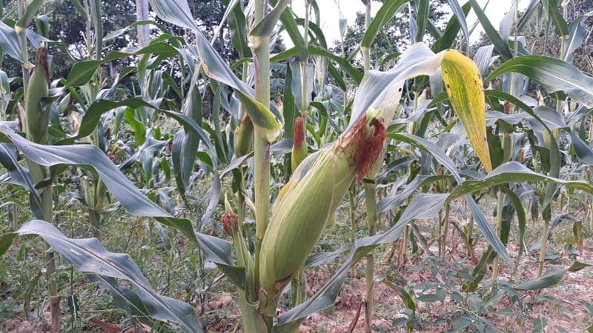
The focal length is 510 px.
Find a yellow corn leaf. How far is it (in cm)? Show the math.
Location: (468, 100)
Opposite edges: (451, 49), (488, 171)
Size in the image = sqrt((488 - 451)^2 + (171 - 49)^2) = 127 px
Real size: about 15.0 cm
Distance from the camera = focal length * real size / size in the image = 510 * 15.0 / 127 = 60.2 cm
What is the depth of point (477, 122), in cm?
59.5
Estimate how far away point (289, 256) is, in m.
0.651
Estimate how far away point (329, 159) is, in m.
0.624
